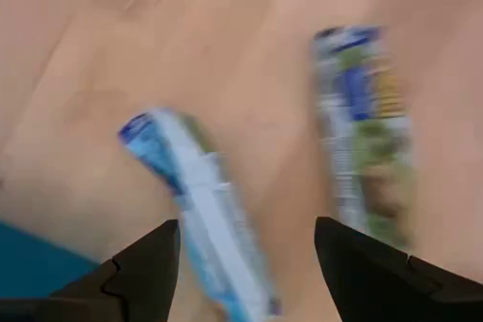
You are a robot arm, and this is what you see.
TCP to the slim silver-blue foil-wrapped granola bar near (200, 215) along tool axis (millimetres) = 41
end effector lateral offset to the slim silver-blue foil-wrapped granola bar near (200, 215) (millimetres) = 19 to the left
